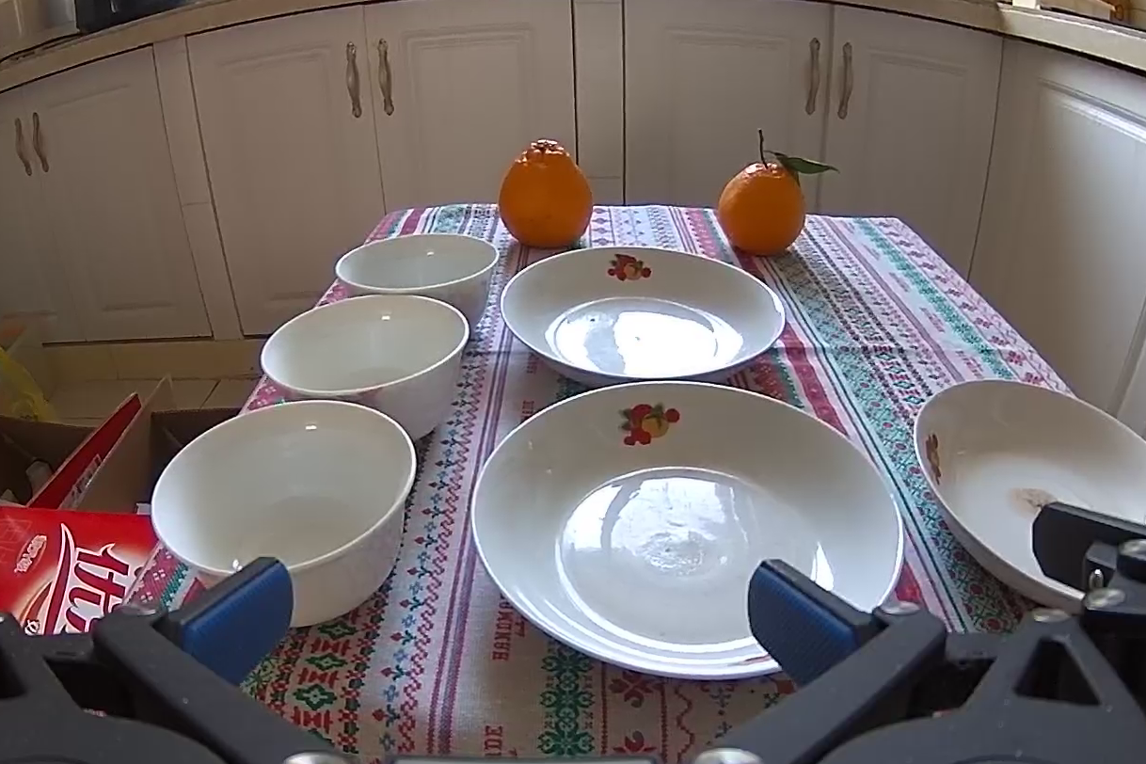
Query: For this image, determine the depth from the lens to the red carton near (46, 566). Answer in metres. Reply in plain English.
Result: The red carton near (46, 566) is at a depth of 0.459 metres.
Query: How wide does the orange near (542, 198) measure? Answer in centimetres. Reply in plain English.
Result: Width-wise, the orange near (542, 198) comes in at 8.2 centimetres.
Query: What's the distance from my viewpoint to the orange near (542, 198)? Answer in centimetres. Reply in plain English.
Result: The orange near (542, 198) sits 55.4 centimetres from the camera.
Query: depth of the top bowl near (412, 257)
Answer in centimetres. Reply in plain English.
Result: Seen from the camera, the top bowl near (412, 257) lies at a depth of 48.1 centimetres.
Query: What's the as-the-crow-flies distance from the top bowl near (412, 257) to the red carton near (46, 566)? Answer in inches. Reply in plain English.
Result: The segment joining the top bowl near (412, 257) and the red carton near (46, 566) has a length of 15.2 inches.
